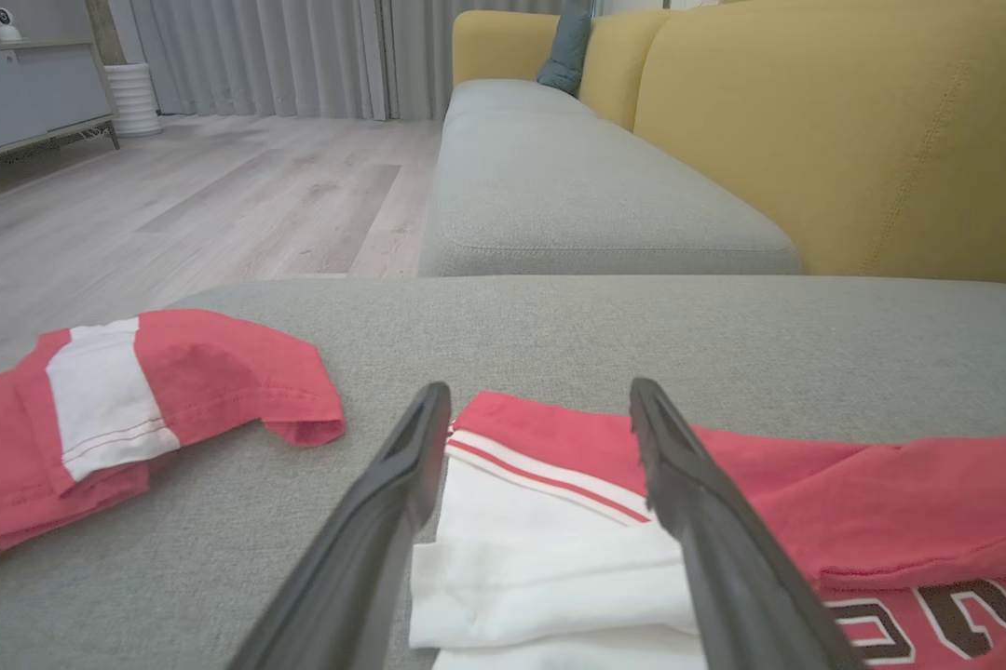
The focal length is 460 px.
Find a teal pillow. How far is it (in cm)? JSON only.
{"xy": [560, 75], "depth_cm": 216.6}
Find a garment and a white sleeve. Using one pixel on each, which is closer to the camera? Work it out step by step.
Garment: pixel (953, 536), depth ≈ 19.8 cm
White sleeve: pixel (502, 592), depth ≈ 17.2 cm
Comparison: 17.2 < 19.8
Answer: white sleeve
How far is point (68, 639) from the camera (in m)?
0.161
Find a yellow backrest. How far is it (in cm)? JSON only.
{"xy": [899, 119], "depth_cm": 56.0}
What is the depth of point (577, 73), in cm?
213.7
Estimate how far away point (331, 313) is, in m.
0.363
